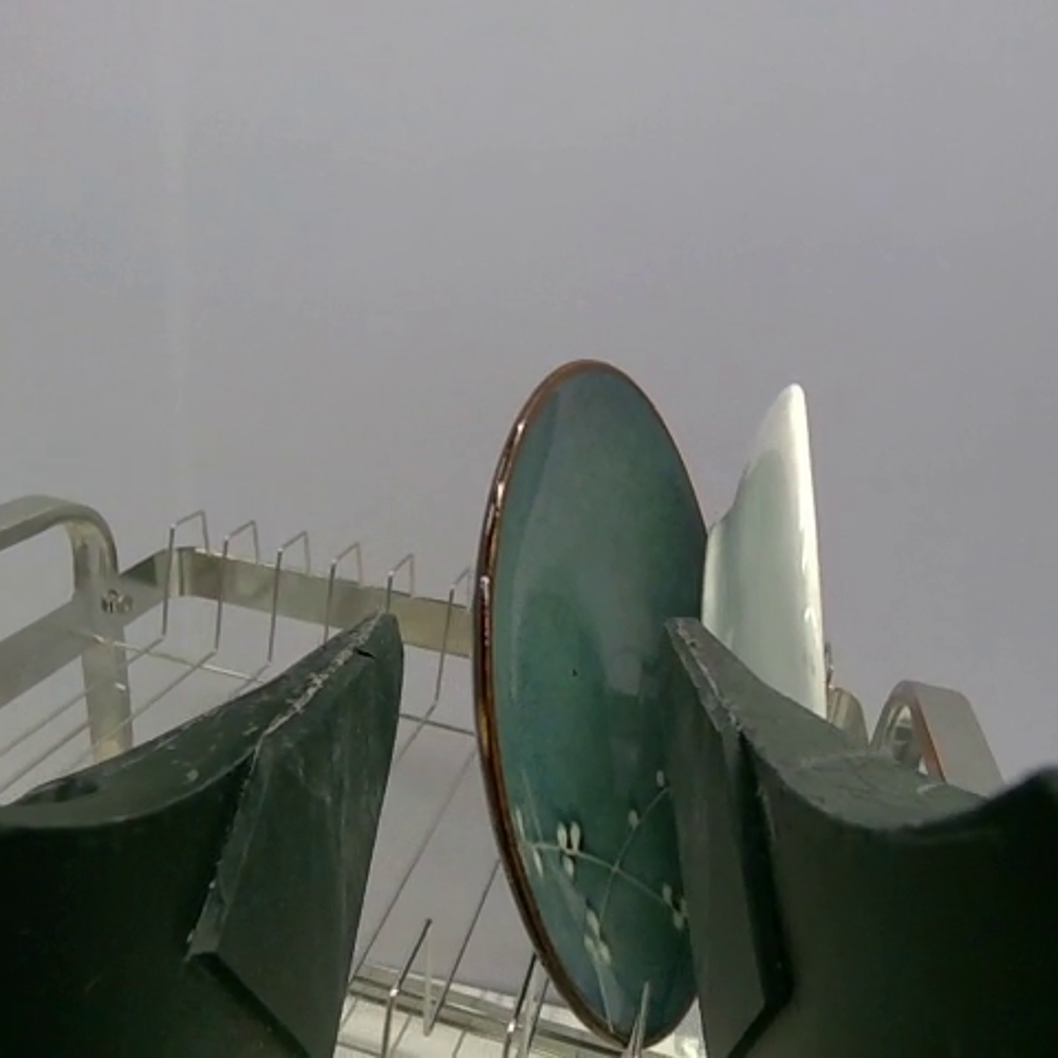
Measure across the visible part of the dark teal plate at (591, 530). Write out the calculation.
True size ~ 18.0 cm
Edges: (578, 1013), (594, 361)
Apparent size = sqrt((594 - 578)**2 + (1013 - 361)**2) = 652 px
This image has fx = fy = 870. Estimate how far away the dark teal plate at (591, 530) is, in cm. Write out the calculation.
Distance = focal length * true size / apparent size = 870 * 18.0 / 652 = 24.0 cm
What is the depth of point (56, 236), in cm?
50.3
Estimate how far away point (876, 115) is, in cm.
41.6
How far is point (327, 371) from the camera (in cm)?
50.7
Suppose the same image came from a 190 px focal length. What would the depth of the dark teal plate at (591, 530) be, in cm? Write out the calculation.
Distance = focal length * true size / apparent size = 190 * 18.0 / 652 = 5.2 cm
